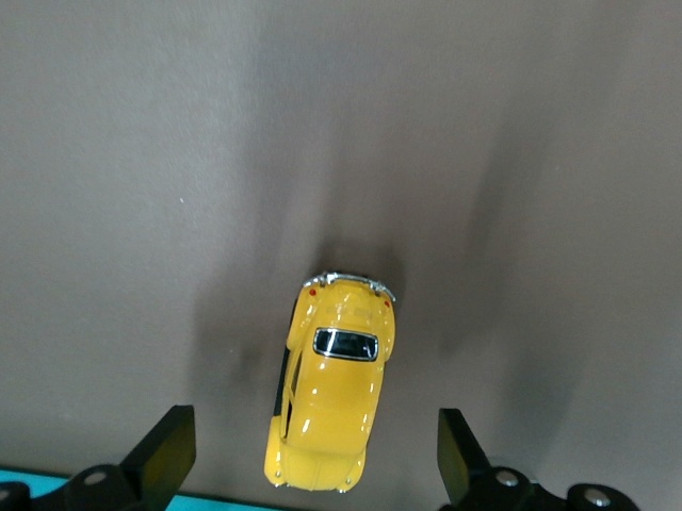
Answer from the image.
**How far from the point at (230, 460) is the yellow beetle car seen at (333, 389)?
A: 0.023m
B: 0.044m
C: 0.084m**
C

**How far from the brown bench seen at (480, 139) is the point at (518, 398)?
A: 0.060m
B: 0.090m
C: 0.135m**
C

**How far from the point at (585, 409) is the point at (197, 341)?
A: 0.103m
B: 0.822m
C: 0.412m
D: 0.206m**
D

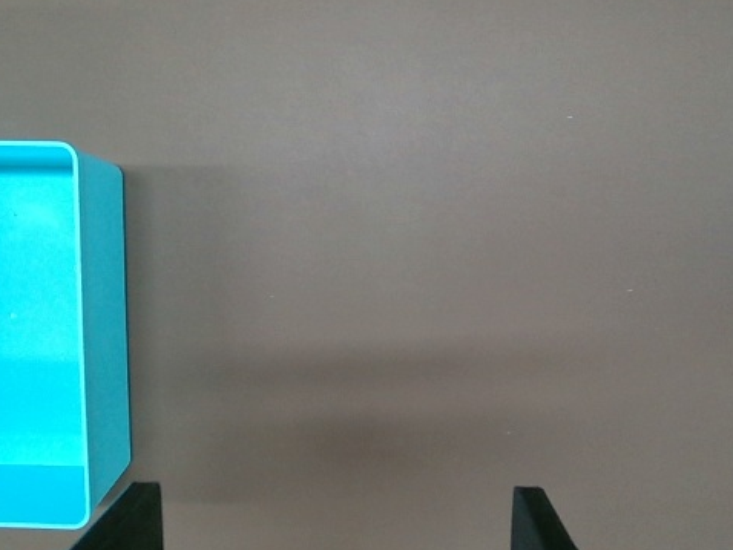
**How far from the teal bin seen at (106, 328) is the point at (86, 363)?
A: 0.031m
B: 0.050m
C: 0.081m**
B

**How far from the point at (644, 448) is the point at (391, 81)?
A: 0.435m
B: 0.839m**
A

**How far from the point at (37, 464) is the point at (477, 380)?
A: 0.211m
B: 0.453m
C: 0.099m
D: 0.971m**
B

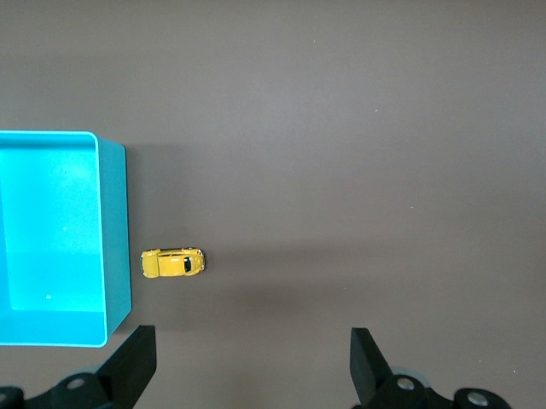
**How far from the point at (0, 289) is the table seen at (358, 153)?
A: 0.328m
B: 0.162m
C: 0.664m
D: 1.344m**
C

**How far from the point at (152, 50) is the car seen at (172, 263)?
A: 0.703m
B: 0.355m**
B

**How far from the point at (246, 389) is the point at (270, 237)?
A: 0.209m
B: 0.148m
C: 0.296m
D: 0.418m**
C

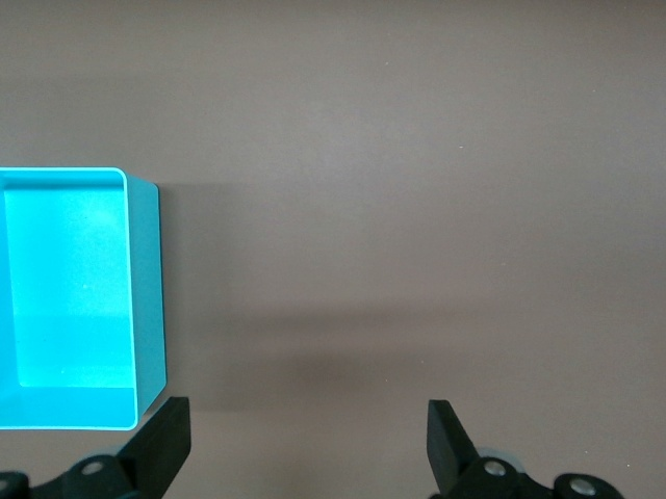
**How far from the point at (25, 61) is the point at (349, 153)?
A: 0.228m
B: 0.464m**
B

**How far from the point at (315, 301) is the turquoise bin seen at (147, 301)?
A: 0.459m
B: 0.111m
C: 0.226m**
C

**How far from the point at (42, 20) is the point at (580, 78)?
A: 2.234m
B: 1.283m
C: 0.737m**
C

